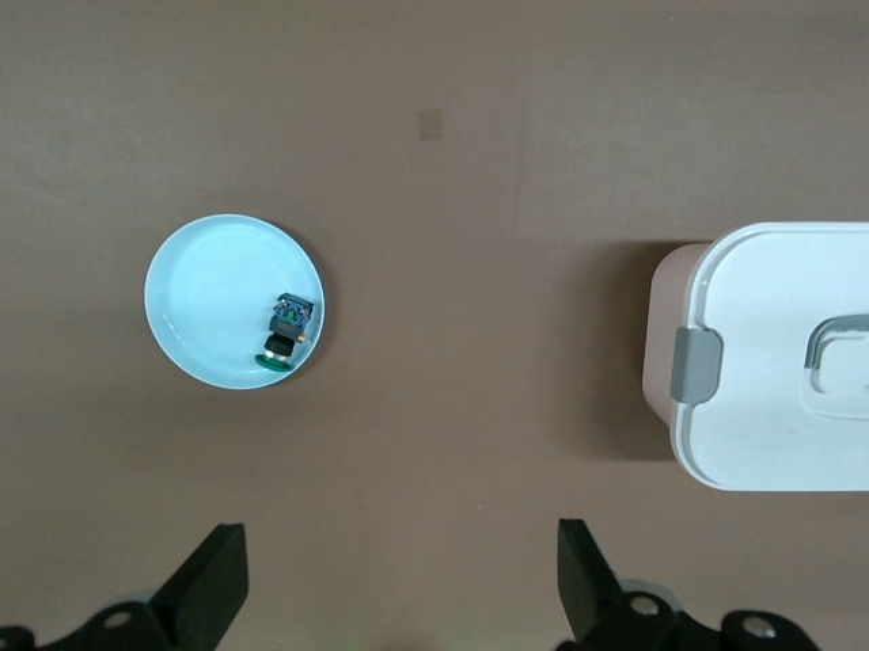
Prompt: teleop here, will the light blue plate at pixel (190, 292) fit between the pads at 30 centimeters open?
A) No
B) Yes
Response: B)

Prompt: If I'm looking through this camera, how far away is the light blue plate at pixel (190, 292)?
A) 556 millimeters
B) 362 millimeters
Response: A)

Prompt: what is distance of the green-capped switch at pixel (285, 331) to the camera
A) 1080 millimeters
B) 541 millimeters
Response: B)

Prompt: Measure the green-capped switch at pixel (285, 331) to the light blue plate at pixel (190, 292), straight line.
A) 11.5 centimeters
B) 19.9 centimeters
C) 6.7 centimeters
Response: A)

